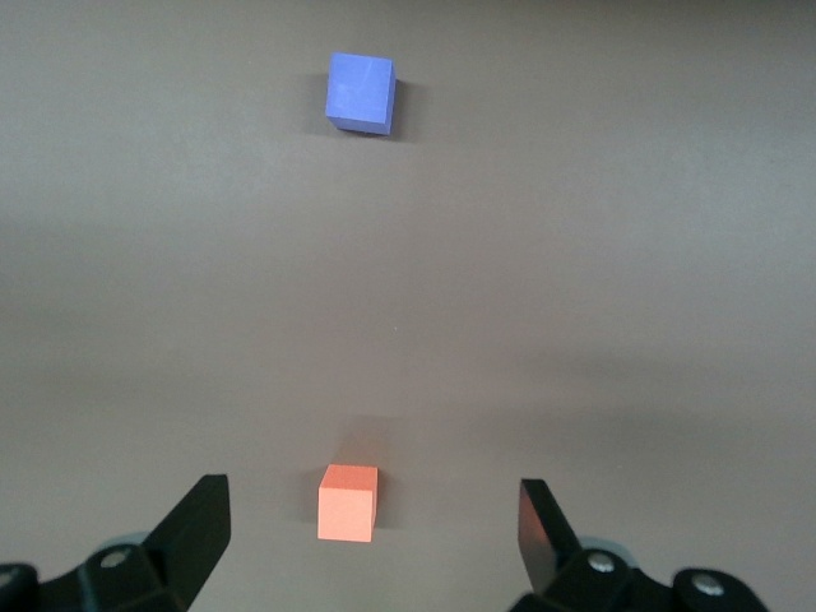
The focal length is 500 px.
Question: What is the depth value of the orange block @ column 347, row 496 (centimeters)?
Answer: around 54.8 cm

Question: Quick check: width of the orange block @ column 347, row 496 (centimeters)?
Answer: around 6.3 cm

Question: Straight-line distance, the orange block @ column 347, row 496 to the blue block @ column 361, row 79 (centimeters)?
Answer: around 43.8 cm

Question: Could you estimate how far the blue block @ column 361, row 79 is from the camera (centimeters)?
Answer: around 47.5 cm

